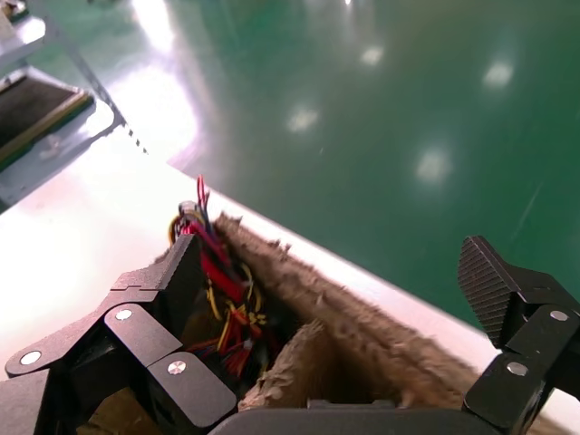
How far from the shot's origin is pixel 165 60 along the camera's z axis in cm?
274.5

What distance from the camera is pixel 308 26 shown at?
247.6cm

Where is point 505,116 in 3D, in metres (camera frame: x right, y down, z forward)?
(0.868, -0.408, 1.561)

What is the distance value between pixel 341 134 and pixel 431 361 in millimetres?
1652

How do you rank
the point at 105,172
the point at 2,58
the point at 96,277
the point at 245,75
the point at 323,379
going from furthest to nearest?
the point at 245,75
the point at 2,58
the point at 105,172
the point at 96,277
the point at 323,379

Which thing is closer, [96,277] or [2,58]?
[96,277]

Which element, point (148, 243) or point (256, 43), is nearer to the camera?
point (148, 243)

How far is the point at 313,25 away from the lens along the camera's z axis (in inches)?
97.39

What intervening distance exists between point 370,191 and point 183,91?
147.1cm

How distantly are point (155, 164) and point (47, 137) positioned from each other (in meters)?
0.99

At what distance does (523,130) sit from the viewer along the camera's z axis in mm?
1490

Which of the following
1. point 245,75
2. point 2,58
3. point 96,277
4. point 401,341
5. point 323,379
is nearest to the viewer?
point 401,341

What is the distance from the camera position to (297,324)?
0.25 meters

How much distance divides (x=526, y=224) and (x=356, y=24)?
5.400 ft

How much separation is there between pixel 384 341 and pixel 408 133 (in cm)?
157.7

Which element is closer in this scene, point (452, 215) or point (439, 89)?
point (452, 215)

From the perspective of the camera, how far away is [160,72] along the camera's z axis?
2.67 metres

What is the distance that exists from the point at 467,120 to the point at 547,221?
56.4 cm

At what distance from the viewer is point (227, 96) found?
224.1 cm

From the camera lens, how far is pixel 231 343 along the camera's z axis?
10.33 inches

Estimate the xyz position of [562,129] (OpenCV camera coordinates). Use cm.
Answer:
(102.3, -33.2, 144.1)

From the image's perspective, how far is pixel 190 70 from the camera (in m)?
2.56

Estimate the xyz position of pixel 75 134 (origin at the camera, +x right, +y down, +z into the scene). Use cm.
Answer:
(-82.4, -31.9, 154.3)
